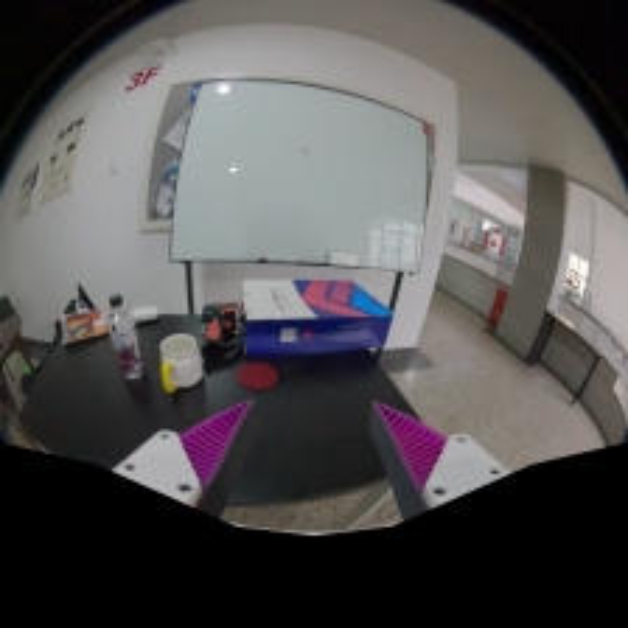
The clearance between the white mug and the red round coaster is 7.7 centimeters.
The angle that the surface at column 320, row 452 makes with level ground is 0°.
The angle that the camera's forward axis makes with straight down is 66°.
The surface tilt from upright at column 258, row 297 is 86°.
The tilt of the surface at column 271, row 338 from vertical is 8°.
